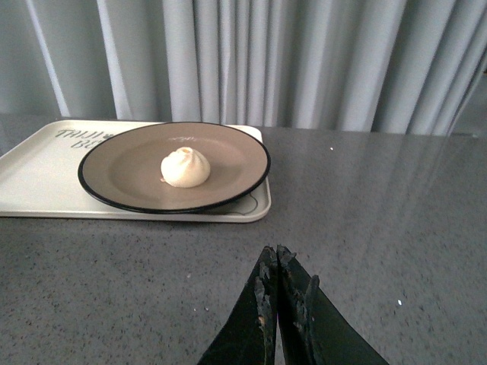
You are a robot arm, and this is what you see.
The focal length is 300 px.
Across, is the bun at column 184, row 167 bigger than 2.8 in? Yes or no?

No

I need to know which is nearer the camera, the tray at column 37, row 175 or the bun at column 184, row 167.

The bun

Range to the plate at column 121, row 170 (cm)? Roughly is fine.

About 38 cm

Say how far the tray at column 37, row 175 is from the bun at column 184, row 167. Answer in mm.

About 239 mm

